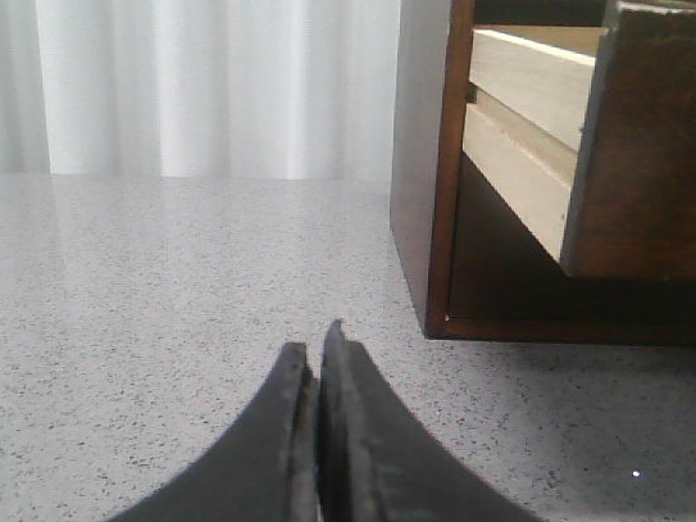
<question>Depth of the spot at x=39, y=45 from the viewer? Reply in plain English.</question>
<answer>The z-distance from the camera to the spot at x=39, y=45 is 0.692 m.</answer>
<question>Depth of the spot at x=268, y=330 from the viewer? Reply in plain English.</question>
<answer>The z-distance from the camera to the spot at x=268, y=330 is 0.383 m.</answer>
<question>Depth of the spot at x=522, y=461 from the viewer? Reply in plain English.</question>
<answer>The z-distance from the camera to the spot at x=522, y=461 is 0.275 m.</answer>
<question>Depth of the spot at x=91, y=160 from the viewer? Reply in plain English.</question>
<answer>The z-distance from the camera to the spot at x=91, y=160 is 0.747 m.</answer>
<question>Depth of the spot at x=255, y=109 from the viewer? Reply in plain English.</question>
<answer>The z-distance from the camera to the spot at x=255, y=109 is 0.730 m.</answer>
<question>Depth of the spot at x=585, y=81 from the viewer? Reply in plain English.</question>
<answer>The z-distance from the camera to the spot at x=585, y=81 is 0.182 m.</answer>
